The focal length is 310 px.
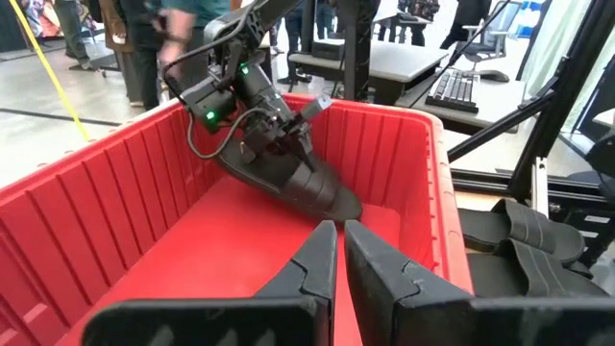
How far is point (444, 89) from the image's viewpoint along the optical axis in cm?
102.6

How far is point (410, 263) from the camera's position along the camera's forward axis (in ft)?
0.238

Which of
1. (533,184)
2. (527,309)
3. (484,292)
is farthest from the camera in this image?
(533,184)

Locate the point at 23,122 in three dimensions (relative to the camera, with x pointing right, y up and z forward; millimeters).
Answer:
(-2445, 457, 2627)

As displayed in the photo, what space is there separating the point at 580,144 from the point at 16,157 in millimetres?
4748

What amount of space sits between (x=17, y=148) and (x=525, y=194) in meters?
3.088

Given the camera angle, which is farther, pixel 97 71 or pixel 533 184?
pixel 97 71

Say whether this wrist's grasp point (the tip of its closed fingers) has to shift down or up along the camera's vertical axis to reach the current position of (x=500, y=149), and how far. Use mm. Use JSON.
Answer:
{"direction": "up", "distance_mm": 90}

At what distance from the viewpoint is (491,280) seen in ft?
1.491

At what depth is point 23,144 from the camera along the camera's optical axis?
2.330 metres

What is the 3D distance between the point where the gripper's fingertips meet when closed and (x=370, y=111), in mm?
389

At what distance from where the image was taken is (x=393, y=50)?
1.254 m

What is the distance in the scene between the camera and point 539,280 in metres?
0.420

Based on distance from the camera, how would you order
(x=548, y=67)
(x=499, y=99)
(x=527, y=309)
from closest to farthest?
(x=527, y=309) → (x=499, y=99) → (x=548, y=67)

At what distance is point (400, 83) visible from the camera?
98.0cm

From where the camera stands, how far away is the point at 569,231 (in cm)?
53.0

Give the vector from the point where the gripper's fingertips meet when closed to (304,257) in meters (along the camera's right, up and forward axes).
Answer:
(-0.012, -0.001, -0.033)

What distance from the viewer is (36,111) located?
281.6 cm

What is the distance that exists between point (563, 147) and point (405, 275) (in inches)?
148.18

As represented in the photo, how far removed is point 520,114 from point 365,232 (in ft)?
2.117

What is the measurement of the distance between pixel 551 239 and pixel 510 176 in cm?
25.9

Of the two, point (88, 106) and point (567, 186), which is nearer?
point (567, 186)

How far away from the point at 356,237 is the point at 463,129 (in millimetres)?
947

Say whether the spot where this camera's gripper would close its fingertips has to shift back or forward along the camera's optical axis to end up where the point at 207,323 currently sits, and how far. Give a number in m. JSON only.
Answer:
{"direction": "back", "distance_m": 0.074}

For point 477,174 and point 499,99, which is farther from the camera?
point 499,99

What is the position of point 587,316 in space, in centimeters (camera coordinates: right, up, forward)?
(3.2, -1.6, 3.6)

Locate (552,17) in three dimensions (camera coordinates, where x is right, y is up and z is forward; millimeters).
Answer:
(2575, 1683, 3272)
